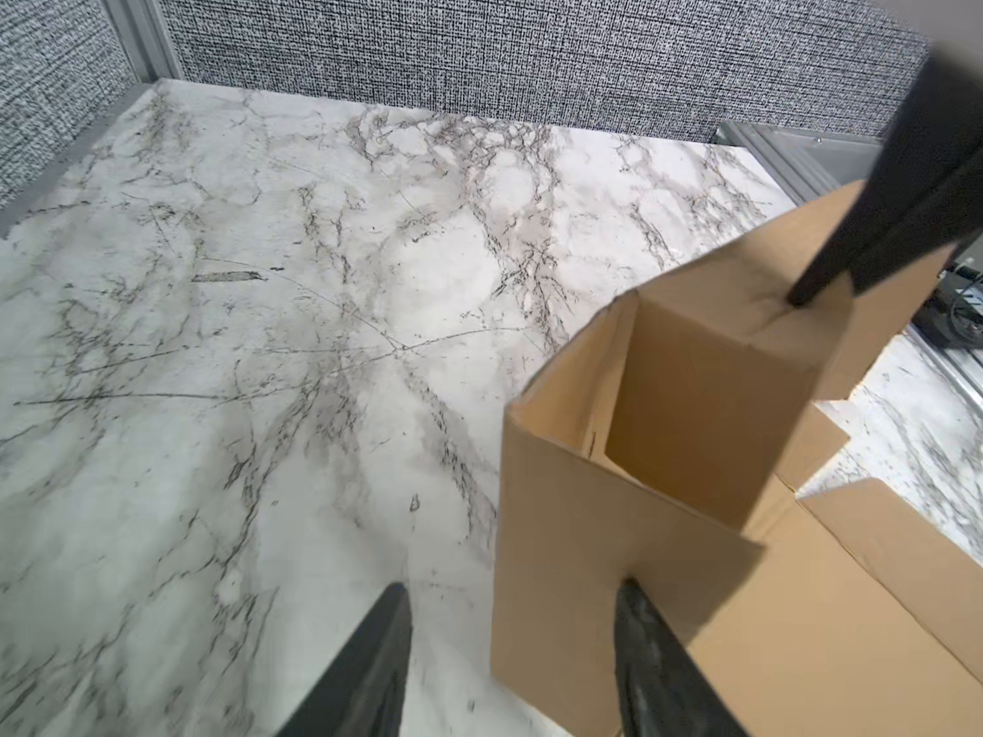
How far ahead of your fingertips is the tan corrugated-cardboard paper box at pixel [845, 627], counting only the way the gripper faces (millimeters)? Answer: 72
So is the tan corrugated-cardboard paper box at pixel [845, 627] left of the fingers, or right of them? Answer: right
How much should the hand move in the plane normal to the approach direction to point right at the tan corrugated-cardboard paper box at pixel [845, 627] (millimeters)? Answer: right: 167 / down: 121
